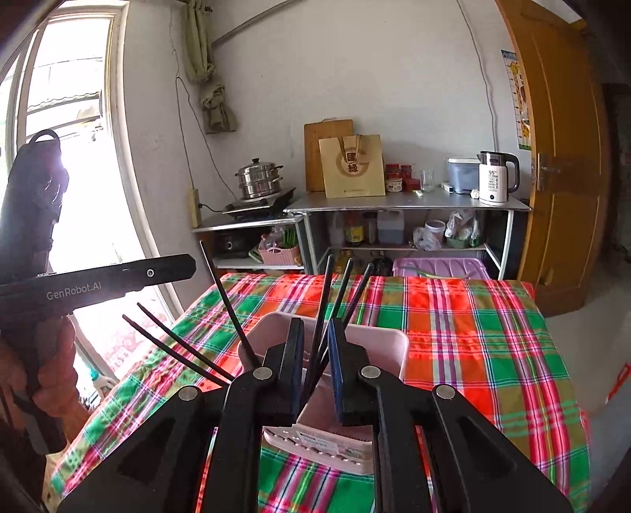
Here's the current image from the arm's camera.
camera proximity the spot at (264, 465) vs the spot at (340, 213)	the spot at (264, 465)
camera-to-spot at (406, 165) distance	126.4 centimeters
depth at the spot at (152, 91)	87.6 centimeters
the spot at (192, 97) camera distance	115.4 centimeters
